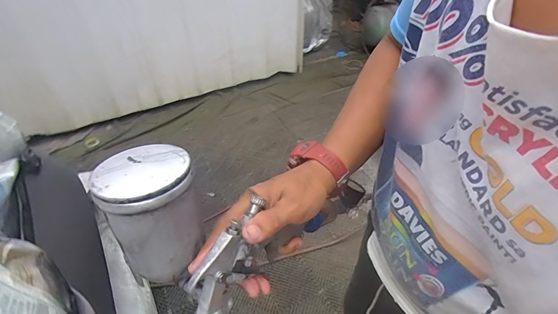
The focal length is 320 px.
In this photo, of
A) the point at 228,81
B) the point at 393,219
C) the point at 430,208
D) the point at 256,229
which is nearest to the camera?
the point at 256,229

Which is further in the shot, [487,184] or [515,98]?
[487,184]

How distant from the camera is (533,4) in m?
0.205

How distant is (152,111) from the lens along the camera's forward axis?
2.372m

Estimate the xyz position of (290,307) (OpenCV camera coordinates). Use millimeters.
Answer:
(48, 625, 1320)

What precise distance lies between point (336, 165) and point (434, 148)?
0.108 meters

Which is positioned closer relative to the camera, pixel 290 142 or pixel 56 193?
pixel 56 193

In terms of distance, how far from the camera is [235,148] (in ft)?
6.837

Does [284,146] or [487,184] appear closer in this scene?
[487,184]

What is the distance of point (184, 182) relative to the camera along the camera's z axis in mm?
255

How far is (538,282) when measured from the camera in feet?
0.702

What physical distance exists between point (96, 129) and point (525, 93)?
8.121 ft

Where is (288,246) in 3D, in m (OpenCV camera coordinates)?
(0.011, 0.104, 0.370)

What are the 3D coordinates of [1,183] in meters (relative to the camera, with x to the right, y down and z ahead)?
(-0.382, 0.036, 0.438)

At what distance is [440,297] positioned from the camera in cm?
35.7

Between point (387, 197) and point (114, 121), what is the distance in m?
2.285

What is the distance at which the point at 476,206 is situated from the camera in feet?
0.841

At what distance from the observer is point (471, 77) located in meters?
0.249

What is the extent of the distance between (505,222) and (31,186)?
767 mm

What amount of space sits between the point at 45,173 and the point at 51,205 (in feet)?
0.222

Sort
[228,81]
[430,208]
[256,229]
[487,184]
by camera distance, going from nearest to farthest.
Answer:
[487,184], [256,229], [430,208], [228,81]

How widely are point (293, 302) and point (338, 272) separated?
0.245 m

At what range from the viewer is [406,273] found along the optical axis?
400 mm
